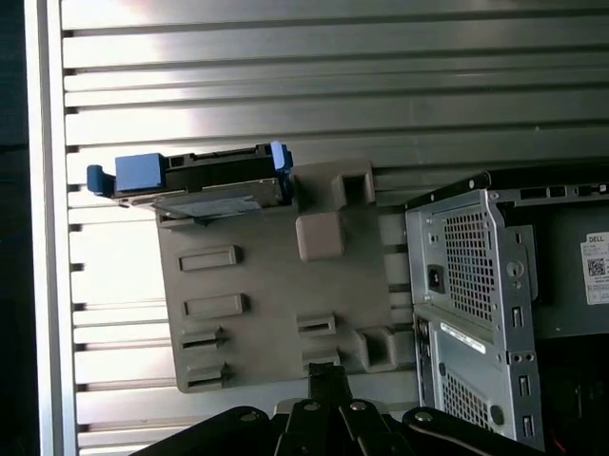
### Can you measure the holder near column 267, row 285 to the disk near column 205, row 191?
Measured in 3D, the distance from the holder near column 267, row 285 to the disk near column 205, row 191 is 0.161 metres.

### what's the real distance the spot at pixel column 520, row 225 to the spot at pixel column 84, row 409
The spot at pixel column 520, row 225 and the spot at pixel column 84, row 409 sit about 0.414 metres from each other.

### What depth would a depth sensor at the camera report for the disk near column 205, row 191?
The disk near column 205, row 191 appears at a camera distance of 0.229 metres.

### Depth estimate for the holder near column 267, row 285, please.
The picture puts the holder near column 267, row 285 at a depth of 0.368 metres.

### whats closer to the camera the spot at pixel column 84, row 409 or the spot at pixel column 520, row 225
Comparing how far the spot at pixel column 84, row 409 and the spot at pixel column 520, row 225 are from the camera, the nearer is the spot at pixel column 520, row 225.

